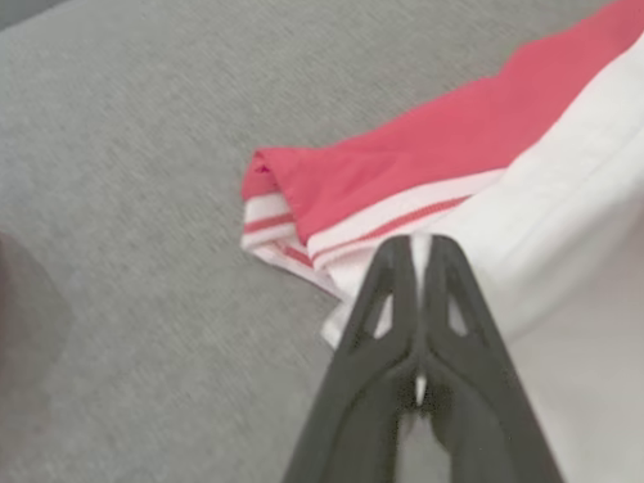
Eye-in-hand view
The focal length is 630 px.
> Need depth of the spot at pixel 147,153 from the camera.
259 mm
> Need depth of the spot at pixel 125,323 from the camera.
219 mm
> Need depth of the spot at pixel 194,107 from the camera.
269 mm
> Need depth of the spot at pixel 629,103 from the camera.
137 mm
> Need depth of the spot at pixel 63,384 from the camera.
212 mm
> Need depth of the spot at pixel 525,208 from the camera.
130 mm
